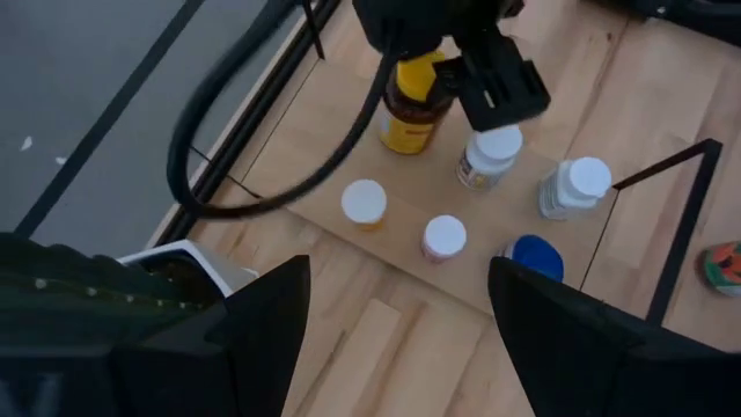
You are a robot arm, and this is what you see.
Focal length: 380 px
Scanning this photo from top to bottom, which of the white-capped bottle at column 574, row 187 or the small orange bottle at column 415, row 110 do you reach last?
=> the white-capped bottle
Turning the camera which way, left or right, would succeed in moving the white-capped bottle at column 574, row 187 toward the centre of the frame?
=> right
In image pixel coordinates, with x growing rightward, does the white-capped bottle at column 574, row 187 have a larger x value than the white cap at column 364, row 196?
=> yes
Reading the photo as a north-up map, which of the white-capped bottle at column 574, row 187 or the small orange bottle at column 415, row 110 would you reach first when walking in from its northern edge?
=> the small orange bottle
